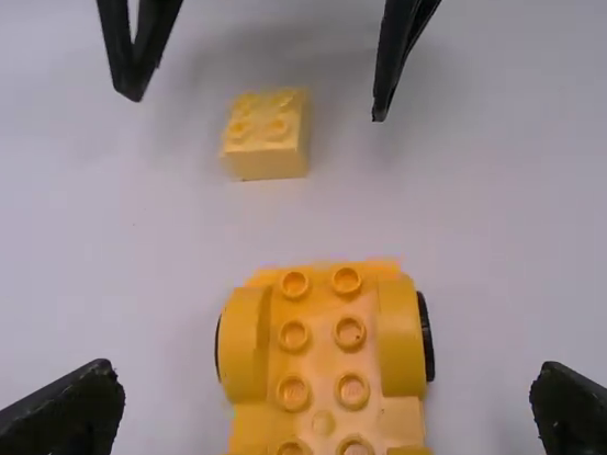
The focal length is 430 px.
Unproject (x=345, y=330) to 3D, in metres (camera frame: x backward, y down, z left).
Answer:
(-0.125, 0.030, -0.012)

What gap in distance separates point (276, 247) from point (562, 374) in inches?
4.38

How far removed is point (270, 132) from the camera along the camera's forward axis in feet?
0.577

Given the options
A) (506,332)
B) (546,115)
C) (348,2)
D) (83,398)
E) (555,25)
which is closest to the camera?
(83,398)

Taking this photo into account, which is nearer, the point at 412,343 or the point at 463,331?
the point at 412,343

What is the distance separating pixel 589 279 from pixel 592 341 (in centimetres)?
2.2

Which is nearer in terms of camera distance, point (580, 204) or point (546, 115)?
point (580, 204)

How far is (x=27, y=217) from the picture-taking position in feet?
0.677

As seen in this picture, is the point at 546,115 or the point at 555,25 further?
the point at 555,25

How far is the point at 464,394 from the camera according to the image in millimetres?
130

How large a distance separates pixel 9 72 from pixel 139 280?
201mm

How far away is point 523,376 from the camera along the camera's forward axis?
0.129m

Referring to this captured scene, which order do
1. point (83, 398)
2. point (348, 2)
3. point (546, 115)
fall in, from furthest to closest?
1. point (348, 2)
2. point (546, 115)
3. point (83, 398)

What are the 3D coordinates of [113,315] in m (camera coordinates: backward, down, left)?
(-0.169, 0.034, 0.074)

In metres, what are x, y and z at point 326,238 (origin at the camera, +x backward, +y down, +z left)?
(-0.170, 0.004, -0.009)

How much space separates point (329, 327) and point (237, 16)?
0.727 feet

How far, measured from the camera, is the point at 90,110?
0.800 feet

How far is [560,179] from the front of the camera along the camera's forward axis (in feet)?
0.541

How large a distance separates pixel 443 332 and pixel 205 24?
0.771ft

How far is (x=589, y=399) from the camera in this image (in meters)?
0.072

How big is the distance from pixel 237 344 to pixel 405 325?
0.046m

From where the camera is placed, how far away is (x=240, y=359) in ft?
0.387

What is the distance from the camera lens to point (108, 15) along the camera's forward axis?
0.524 ft
